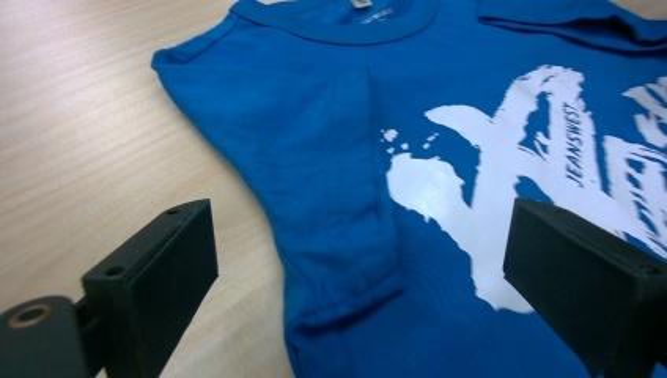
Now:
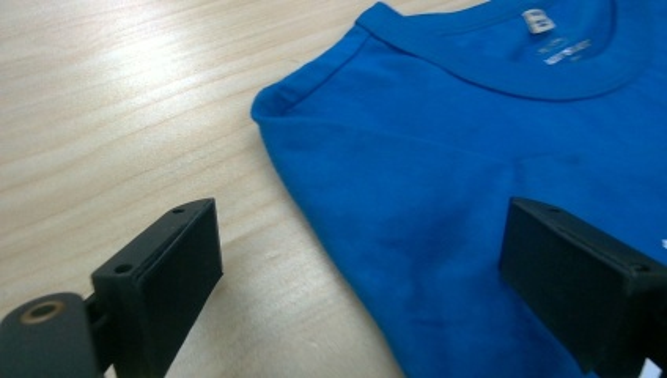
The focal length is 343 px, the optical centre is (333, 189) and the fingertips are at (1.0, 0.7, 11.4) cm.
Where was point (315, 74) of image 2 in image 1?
[200, 43]
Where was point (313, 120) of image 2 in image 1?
[197, 67]
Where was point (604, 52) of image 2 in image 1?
[403, 15]
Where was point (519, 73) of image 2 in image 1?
[342, 30]
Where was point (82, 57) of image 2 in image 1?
[22, 51]
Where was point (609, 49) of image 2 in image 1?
[406, 13]
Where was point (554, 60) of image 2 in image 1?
[367, 21]
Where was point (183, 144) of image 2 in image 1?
[108, 95]
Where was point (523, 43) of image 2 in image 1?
[349, 15]
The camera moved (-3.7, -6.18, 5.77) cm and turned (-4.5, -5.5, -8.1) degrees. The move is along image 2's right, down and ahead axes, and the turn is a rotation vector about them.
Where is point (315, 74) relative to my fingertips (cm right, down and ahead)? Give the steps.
Match in image 1: (200, 43)
Lens distortion: small
Without the rotation = (200, 43) rotated by (4.5, 5.5, 8.1) degrees = (256, 0)
Parallax in y = 0 - 74 = -74 px
Pixels from centre = 0 - 189 = -189 px
Depth = (focal length × move down - pixels from centre × move ahead) / parallax = (343 × (-6.18) - (-189) × 5.77) / (-74) = (-2119.74 - (-1090.53)) / (-74) = -1029.21 / (-74) = 13.9 cm
Right of the camera = (x - centre x) × depth / focal length = (315 - 333) × 13.9 / 343 = -0.7 cm
Down from the camera = (y - centre y) × depth / focal length = (74 - 189) × 13.9 / 343 = -4.7 cm
From the fingertips = (right, down, depth) - fingertips = (-0.7, -4.7, 13.9) - (1.0, 0.7, 11.4) = (-1.7, -5.4, 2.5) cm
If I closed now, would that point be between the fingertips? no
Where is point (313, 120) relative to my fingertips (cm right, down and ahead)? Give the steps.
Match in image 1: (197, 67)
Lens distortion: small
Without the rotation = (197, 67) rotated by (4.5, 5.5, 8.1) degrees = (250, 24)
Parallax in y = 24 - 120 = -96 px
Pixels from centre = 24 - 189 = -165 px
Depth = (focal length × move down - pixels from centre × move ahead) / parallax = (343 × (-6.18) - (-165) × 5.77) / (-96) = (-2119.74 - (-952.05)) / (-96) = -1167.69 / (-96) = 12.2 cm
Right of the camera = (x - centre x) × depth / focal length = (313 - 333) × 12.2 / 343 = -0.7 cm
Down from the camera = (y - centre y) × depth / focal length = (120 - 189) × 12.2 / 343 = -2.5 cm
From the fingertips = (right, down, depth) - fingertips = (-0.7, -2.5, 12.2) - (1.0, 0.7, 11.4) = (-1.7, -3.2, 0.8) cm
If I closed now, would that point be between the fingertips? no
